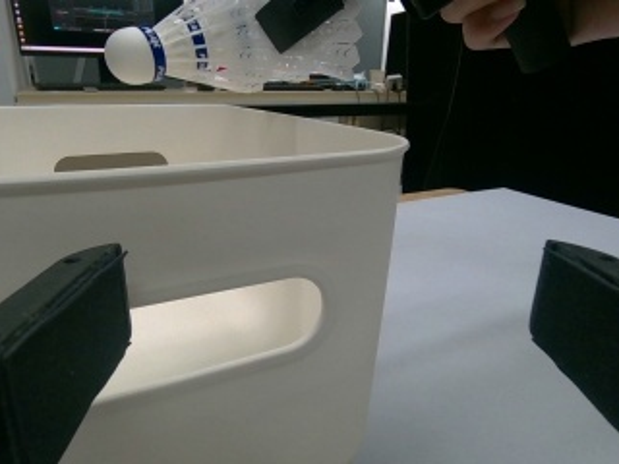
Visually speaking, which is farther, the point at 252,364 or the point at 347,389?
the point at 347,389

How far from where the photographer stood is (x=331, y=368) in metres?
0.15

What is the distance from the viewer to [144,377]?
0.23m

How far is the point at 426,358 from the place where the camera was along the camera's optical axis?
0.27m

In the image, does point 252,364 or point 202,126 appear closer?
point 252,364

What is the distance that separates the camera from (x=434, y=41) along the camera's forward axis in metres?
1.49

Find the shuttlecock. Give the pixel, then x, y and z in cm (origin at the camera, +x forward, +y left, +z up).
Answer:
(223, 49), at (21.2, 4.4, 9.4)

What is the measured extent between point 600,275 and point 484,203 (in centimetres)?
59.7

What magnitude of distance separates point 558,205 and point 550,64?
1.600 feet

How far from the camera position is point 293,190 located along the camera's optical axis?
0.12m

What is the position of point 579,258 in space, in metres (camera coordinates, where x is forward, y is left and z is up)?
(0.082, -0.051, -0.005)

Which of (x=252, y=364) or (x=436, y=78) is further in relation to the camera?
(x=436, y=78)

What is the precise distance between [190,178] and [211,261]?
2.4 cm

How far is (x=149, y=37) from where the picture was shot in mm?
204

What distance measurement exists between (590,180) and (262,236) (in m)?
1.34

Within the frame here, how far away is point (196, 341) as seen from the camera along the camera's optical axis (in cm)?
26.6

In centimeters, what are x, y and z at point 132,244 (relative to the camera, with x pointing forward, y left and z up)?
(10.0, 4.3, -0.3)

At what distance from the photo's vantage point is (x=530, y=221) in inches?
21.95
